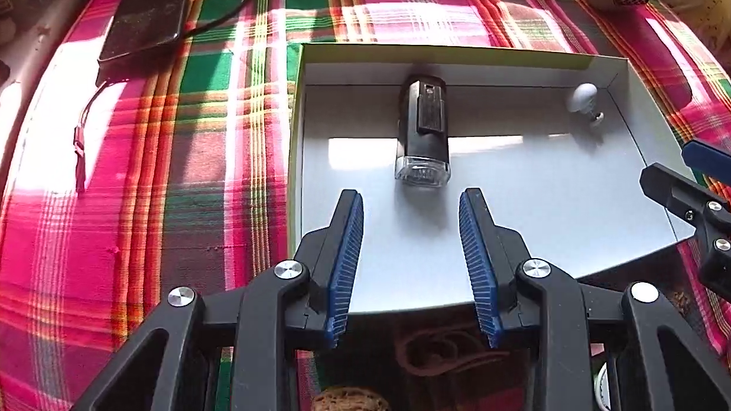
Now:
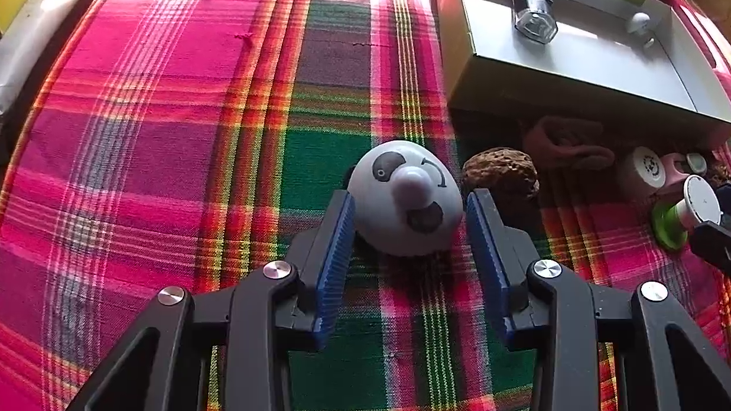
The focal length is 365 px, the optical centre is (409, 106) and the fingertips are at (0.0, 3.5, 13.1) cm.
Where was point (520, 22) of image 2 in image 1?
[401, 172]
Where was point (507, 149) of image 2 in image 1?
[344, 402]
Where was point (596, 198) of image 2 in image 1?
[489, 389]
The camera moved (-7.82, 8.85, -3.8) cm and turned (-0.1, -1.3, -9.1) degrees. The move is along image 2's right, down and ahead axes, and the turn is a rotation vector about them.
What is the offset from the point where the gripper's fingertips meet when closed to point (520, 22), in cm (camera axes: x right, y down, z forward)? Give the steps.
In image 1: (401, 172)
Lens distortion: small
Corrected for the turn = (401, 172) rotated by (0.1, 1.3, 9.1) degrees = (399, 170)
Parallax in y = 170 − 22 = 148 px
Pixels from centre = 170 − 106 = 64 px
Depth = (focal length × move down − pixels from centre × move ahead) / parallax = (365 × 8.85 − 64 × (-3.8)) / 148 = (3230.25 − (-243.2)) / 148 = 3473.45 / 148 = 23.5 cm
Right of the camera ≈ 7.5 cm
Down from the camera ≈ -5.7 cm
Offset = (right, down, depth) − fingertips = (7.5, -5.7, 23.5) − (0.0, 3.5, 13.1) = (7.5, -9.2, 10.4) cm
Between the fingers? no
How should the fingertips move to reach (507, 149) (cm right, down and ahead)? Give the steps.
In image 1: (344, 402)
Lens distortion: too large to triangulate
Estimated depth ≈ 14.0 cm
Right of the camera = (x − centre x) × depth / focal length = (507 − 409) × 14.0 / 365 = 3.8 cm
Down from the camera = (y − centre y) × depth / focal length = (149 − 106) × 14.0 / 365 = 1.6 cm
Offset = (right, down, depth) − fingertips = (3.8, 1.6, 14.0) − (0.0, 3.5, 13.1) = (3.8, -1.9, 0.9) cm
Between the fingers? maybe
